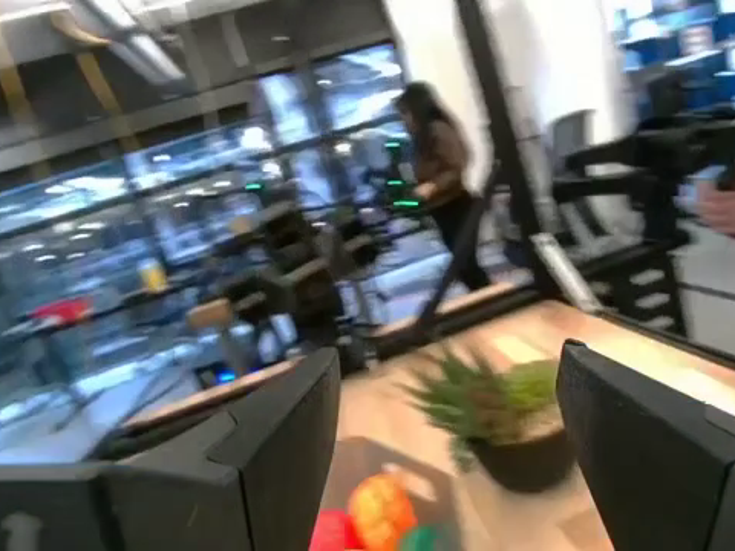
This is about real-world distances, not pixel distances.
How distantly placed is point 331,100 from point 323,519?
4.086m

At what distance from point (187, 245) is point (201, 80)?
1335 millimetres

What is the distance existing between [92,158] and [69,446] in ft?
7.170

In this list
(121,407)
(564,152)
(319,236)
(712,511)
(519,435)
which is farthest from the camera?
(121,407)

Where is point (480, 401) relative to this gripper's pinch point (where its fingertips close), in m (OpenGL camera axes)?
(0.067, -0.073, -0.254)

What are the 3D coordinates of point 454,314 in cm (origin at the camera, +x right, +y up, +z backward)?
(14.6, -6.6, -82.4)

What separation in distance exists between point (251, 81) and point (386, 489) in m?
4.226

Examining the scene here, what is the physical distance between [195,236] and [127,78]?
1332 mm

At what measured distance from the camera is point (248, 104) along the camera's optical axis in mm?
4098

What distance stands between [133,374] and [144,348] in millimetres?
241

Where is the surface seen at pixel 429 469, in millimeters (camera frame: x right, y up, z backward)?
(41, -126, -318)

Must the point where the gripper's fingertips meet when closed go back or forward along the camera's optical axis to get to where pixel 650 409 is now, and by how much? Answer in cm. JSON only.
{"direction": "back", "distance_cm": 3.9}

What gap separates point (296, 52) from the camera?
409.9 centimetres

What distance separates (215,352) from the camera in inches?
109.68

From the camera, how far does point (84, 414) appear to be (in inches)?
153.58

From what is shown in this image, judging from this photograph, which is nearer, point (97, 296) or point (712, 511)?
point (712, 511)

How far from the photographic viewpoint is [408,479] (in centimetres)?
34.2

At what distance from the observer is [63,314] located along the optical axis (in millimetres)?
4163

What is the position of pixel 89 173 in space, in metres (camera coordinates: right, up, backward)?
(-2.204, 0.810, -4.076)

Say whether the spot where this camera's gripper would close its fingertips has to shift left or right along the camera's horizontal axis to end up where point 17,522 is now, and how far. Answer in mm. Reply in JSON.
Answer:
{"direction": "left", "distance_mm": 43}

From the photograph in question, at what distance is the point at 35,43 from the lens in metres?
3.796

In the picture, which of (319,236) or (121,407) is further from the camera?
(121,407)

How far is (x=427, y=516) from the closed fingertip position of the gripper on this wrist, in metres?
0.265

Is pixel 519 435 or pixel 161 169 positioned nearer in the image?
pixel 519 435

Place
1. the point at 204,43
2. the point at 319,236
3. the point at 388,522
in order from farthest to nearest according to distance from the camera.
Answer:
the point at 204,43 > the point at 319,236 > the point at 388,522

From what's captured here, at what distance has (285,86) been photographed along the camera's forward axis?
408.2 cm

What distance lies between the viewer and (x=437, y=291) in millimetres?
787
